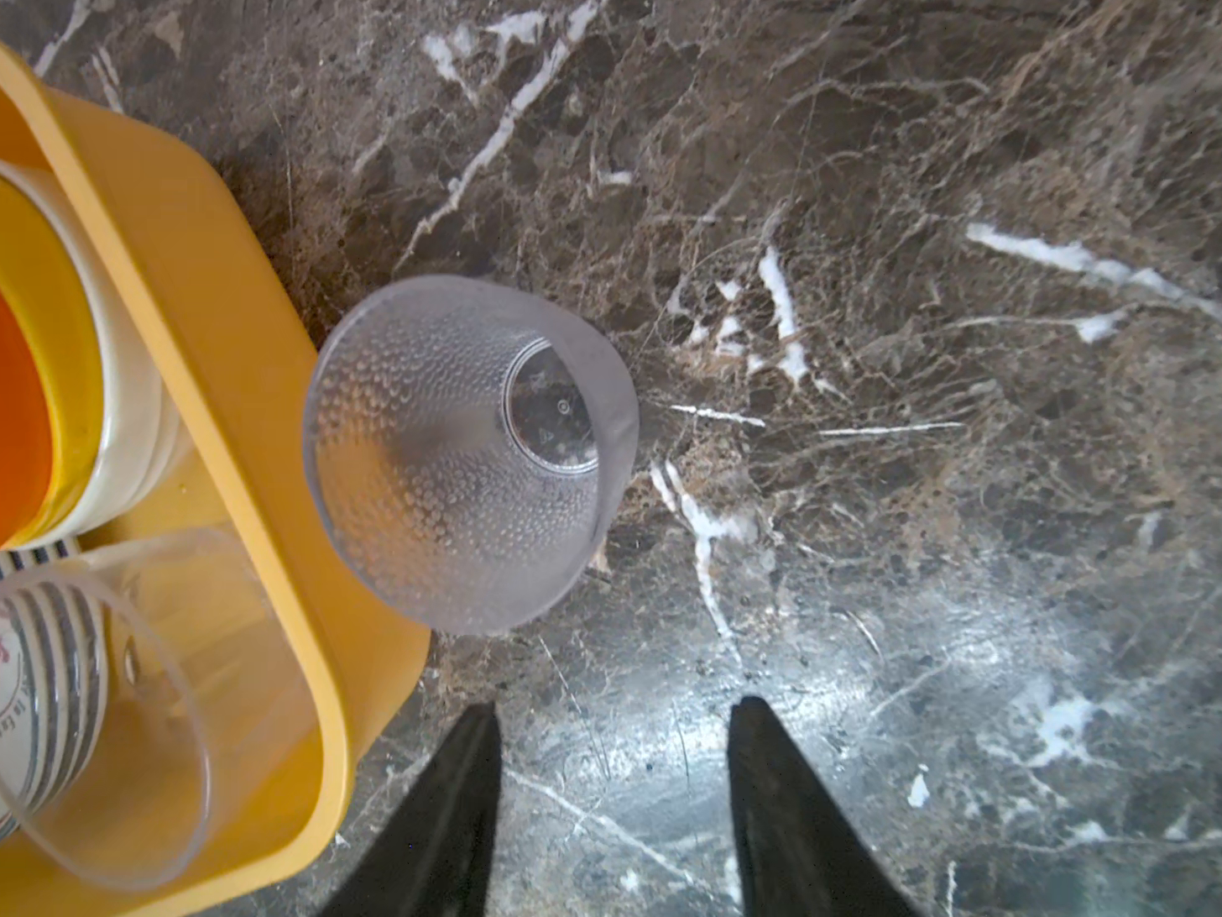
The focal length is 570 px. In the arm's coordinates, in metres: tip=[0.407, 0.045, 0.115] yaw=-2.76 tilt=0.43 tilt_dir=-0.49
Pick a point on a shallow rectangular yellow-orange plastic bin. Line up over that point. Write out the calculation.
Shallow rectangular yellow-orange plastic bin: at (189, 299)
Going straight down, the gripper lands at: (696, 523)
Gap right in the image ≈ -0.135 m
Gap up in the image ≈ 0.070 m
Image right, in the arm's axes = (cos(yaw), sin(yaw)) = (cos(-2.76), sin(-2.76)) = (-0.928, -0.372)
Image up, in the arm's axes = (-sin(yaw), cos(yaw)) = (0.372, -0.928)
Move = gap right × image right + gap up × image up = -0.135 × (-0.928, -0.372) + 0.070 × (0.372, -0.928) = (0.151, -0.015) m
Target = tip + move = (0.407, 0.045) + (0.151, -0.015) = (0.558, 0.030) m
Distance to move = √(0.151² + (-0.015)²) = 0.152 m
Lined up to begin with (within 0.02 m)? 0.152 ≥ 0.02, so no
